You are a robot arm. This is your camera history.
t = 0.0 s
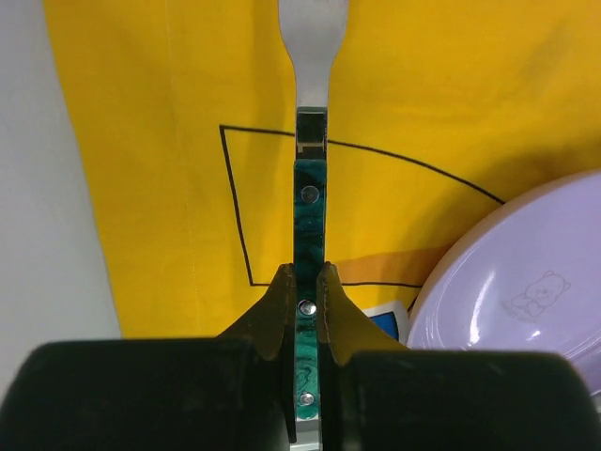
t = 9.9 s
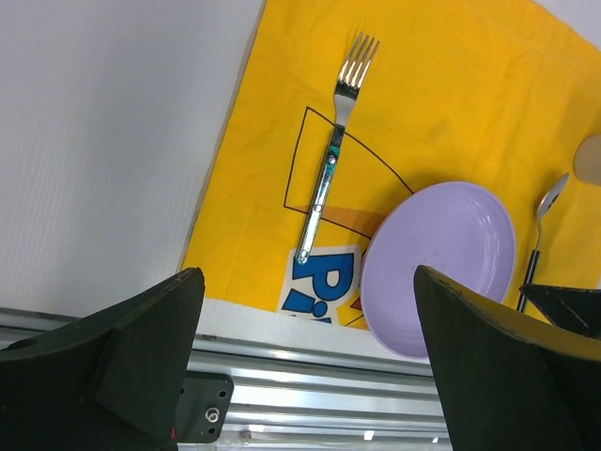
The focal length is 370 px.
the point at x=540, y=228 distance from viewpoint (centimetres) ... 45.0
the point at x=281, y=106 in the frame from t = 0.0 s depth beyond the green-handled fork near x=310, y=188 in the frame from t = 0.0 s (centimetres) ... 2.9
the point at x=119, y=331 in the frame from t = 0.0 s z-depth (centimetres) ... 20.6
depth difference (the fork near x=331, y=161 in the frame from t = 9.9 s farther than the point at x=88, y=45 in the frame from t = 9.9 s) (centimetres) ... 7.2
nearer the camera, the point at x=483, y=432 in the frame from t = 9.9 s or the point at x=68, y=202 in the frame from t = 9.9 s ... point at x=483, y=432 in the frame from t = 9.9 s
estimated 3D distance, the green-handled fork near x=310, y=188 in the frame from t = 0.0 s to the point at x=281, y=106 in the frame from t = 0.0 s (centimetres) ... 4.9
